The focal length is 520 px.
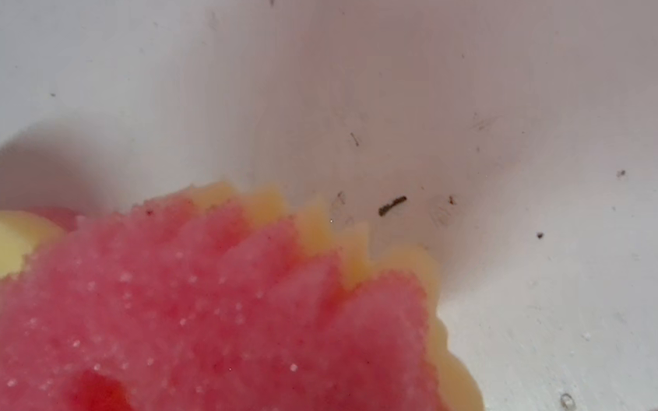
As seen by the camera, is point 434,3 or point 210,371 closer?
point 210,371

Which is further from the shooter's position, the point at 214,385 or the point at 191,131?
the point at 191,131

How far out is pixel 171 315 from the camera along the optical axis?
95mm

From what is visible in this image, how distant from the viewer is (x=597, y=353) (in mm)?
165

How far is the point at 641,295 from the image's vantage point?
159 millimetres

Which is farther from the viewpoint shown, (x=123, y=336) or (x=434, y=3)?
(x=434, y=3)

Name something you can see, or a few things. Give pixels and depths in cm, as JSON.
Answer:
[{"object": "pink round sponge", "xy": [175, 402], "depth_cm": 9.8}]

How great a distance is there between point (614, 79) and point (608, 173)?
0.093 feet

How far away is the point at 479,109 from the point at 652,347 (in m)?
0.09

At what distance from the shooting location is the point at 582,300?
16.6 centimetres

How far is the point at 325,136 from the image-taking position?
192mm

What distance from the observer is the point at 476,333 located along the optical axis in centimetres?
17.9

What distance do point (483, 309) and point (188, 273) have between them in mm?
116

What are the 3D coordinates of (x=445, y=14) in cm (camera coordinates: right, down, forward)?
(4.0, -6.2, 17.4)

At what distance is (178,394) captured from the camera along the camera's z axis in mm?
97

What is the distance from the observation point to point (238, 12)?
0.20 metres

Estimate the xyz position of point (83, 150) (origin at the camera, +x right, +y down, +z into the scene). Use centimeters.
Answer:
(-10.2, -2.2, 23.0)

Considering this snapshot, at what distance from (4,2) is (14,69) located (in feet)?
0.09
